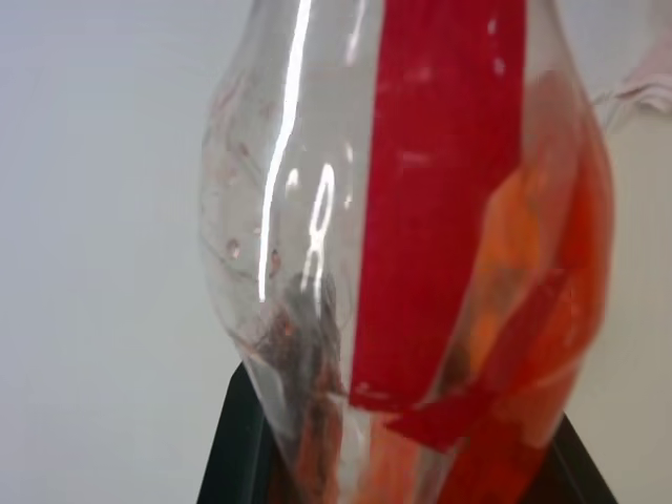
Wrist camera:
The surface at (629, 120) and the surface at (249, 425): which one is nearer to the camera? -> surface at (249, 425)
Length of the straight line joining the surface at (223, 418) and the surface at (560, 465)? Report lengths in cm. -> 5.4
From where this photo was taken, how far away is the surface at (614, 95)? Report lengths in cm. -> 45.5
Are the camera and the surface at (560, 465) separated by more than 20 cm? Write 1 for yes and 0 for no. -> 0
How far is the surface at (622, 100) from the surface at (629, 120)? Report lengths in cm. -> 3.0
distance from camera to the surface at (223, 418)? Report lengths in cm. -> 6.6
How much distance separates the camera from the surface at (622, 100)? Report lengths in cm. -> 45.3
